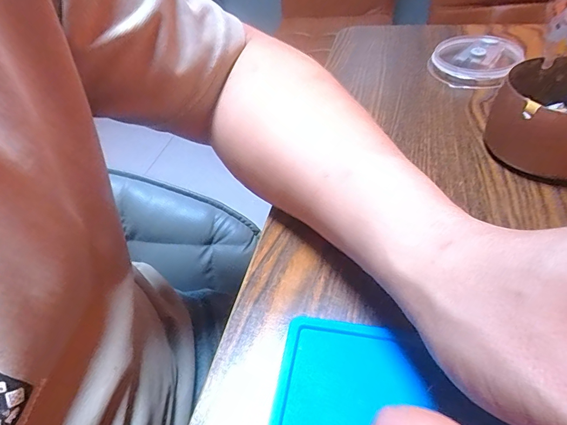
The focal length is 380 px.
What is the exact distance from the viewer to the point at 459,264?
0.131 m

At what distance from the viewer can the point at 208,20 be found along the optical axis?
258 mm

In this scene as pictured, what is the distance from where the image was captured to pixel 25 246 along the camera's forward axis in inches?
7.59

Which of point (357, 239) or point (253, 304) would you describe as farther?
point (253, 304)

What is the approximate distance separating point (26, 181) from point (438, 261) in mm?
193

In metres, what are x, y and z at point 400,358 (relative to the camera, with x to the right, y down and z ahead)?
(0.056, 0.070, 0.181)

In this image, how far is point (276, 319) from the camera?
8.05 inches

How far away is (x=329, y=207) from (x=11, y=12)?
17.3 centimetres

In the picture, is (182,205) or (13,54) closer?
(13,54)

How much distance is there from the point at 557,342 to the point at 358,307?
112 millimetres

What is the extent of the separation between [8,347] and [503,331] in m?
0.215

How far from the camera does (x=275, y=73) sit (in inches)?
10.20

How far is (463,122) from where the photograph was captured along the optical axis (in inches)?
12.36

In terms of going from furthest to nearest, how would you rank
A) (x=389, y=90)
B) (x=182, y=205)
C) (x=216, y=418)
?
(x=182, y=205)
(x=389, y=90)
(x=216, y=418)

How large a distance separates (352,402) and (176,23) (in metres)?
0.236

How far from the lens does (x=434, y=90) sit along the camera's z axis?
1.165ft

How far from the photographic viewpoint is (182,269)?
53.7 cm

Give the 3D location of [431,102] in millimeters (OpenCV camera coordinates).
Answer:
(129, -96, 332)

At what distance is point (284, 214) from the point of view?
0.253 m

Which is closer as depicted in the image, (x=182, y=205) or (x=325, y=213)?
(x=325, y=213)

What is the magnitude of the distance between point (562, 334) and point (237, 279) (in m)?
0.468

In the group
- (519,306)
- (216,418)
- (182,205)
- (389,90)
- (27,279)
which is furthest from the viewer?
(182,205)

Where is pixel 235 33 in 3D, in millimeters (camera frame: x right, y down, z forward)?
(-35, -129, 273)
